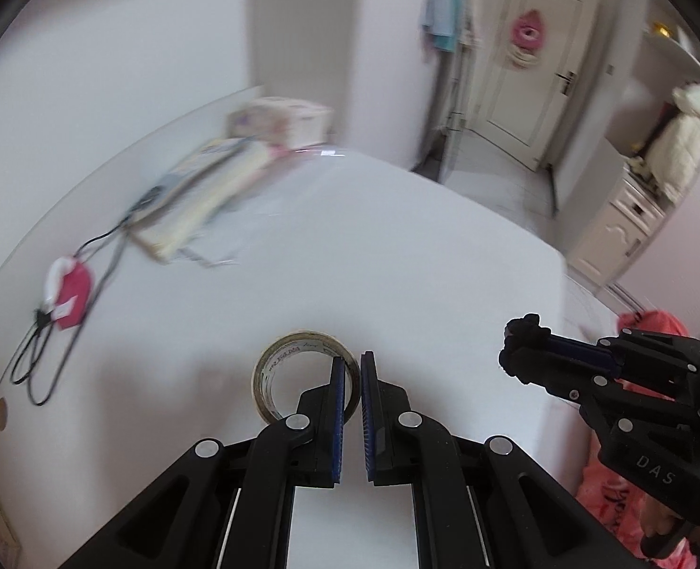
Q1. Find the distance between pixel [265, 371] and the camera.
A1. Roughly 11.3 cm from the viewpoint.

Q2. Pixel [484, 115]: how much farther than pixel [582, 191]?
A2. 96.4 cm more distance.

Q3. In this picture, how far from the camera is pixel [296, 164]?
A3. Somewhere near 40.7 cm.

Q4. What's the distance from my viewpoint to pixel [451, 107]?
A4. 127.8 cm.

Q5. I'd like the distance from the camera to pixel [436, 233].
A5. About 35.5 cm.

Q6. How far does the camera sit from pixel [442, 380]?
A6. Pixel [442, 380] sits about 24.4 cm away.

